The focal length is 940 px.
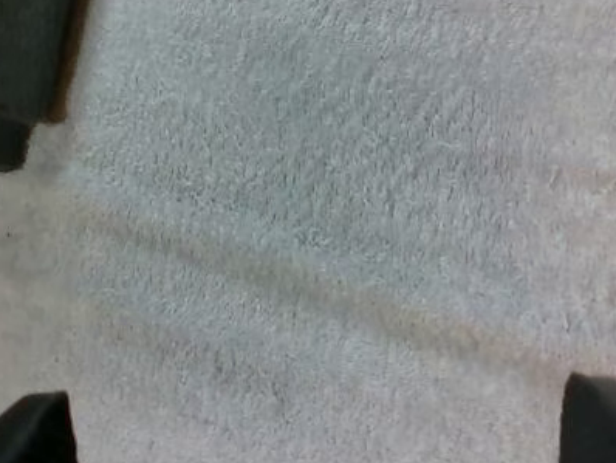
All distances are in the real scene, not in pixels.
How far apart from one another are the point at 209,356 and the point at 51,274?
0.115 metres

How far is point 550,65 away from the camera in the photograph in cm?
36.6

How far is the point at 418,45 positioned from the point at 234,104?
0.313ft

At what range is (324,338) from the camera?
397mm

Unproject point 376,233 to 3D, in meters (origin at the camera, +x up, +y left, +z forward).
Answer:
(-0.001, -0.028, 0.392)

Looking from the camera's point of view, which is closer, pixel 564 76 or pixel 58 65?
pixel 564 76

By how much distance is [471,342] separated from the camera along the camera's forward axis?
36.3 centimetres

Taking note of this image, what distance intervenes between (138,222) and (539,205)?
0.201 m

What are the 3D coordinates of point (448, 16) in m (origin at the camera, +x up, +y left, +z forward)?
(0.088, -0.057, 0.392)

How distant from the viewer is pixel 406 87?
397 mm

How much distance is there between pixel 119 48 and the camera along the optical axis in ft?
1.609

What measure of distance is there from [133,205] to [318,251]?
0.113 m

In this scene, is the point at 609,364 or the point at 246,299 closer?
the point at 609,364

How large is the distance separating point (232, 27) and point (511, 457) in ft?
0.774

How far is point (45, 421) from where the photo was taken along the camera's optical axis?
102mm

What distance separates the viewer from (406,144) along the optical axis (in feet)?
1.286

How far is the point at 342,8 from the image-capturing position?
421 mm

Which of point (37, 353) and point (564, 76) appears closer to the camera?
point (564, 76)

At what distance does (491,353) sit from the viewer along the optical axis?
358 mm

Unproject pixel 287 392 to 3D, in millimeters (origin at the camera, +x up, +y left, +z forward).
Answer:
(-69, 9, 402)

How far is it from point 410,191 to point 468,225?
0.029m
